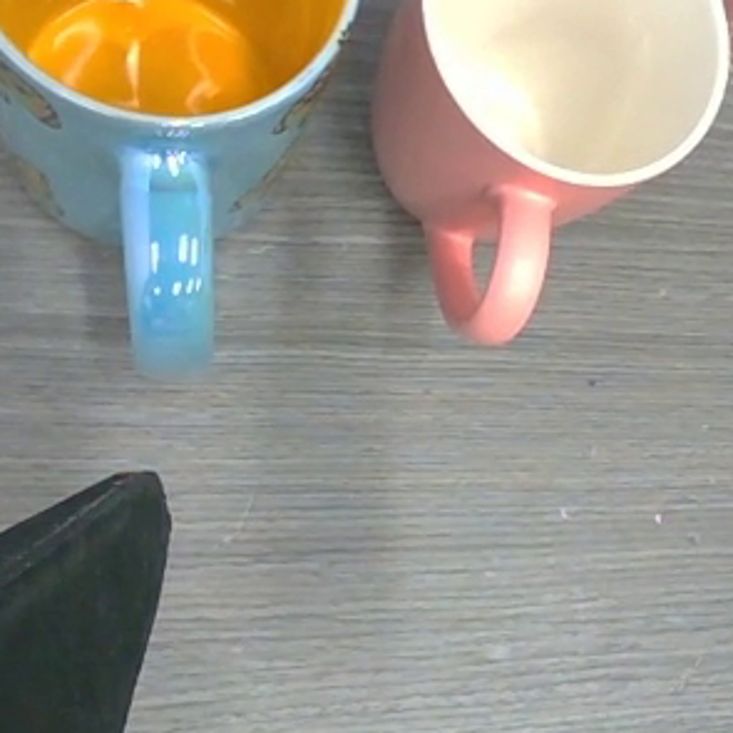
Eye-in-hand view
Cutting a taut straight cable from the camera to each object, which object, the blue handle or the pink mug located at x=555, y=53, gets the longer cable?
the pink mug
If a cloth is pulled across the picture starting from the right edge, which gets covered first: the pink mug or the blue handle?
the pink mug
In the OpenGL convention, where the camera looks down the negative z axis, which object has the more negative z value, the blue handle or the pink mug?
the pink mug
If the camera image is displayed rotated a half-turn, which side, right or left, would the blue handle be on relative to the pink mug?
right
